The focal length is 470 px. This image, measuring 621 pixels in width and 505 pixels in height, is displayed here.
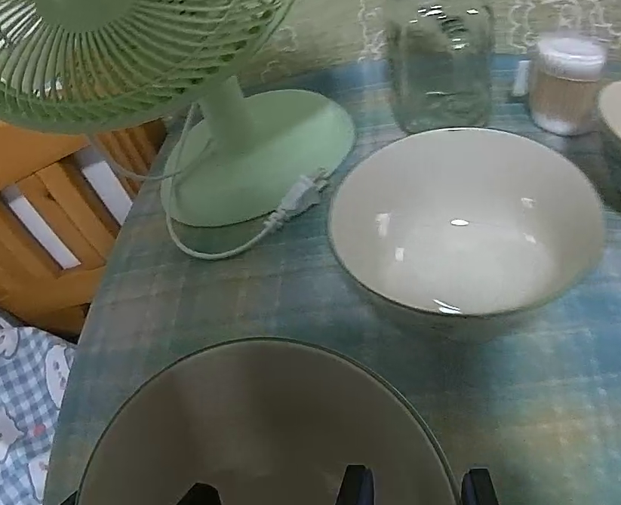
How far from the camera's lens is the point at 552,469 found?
0.570 feet

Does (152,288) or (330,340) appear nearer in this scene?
(330,340)

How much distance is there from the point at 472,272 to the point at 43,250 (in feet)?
2.239

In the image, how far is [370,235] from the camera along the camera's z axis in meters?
0.230

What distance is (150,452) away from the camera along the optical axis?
0.141 m

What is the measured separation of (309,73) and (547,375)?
382mm

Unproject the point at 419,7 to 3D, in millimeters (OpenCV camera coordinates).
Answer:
(61, -169, 280)

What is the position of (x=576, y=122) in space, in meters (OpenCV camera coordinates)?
(0.201, -0.115, 0.320)

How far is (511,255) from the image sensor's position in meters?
0.240

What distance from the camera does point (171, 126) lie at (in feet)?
1.673

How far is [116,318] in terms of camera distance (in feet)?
1.048

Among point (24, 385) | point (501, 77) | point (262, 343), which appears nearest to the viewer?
point (262, 343)

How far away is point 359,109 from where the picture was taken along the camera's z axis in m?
0.415

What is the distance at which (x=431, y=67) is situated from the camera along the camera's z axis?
0.302 meters

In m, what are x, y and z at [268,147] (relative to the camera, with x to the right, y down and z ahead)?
(-0.036, -0.084, 0.366)

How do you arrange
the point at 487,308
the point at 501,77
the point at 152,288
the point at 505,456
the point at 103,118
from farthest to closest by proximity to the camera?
the point at 501,77 > the point at 152,288 > the point at 103,118 > the point at 487,308 > the point at 505,456

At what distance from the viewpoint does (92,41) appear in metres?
0.196

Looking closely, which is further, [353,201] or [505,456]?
[353,201]

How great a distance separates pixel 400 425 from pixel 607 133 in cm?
22.3

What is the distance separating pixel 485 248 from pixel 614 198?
121 millimetres

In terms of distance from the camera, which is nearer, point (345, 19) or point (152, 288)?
point (152, 288)

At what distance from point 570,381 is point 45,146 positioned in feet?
1.915

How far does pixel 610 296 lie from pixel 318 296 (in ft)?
0.567
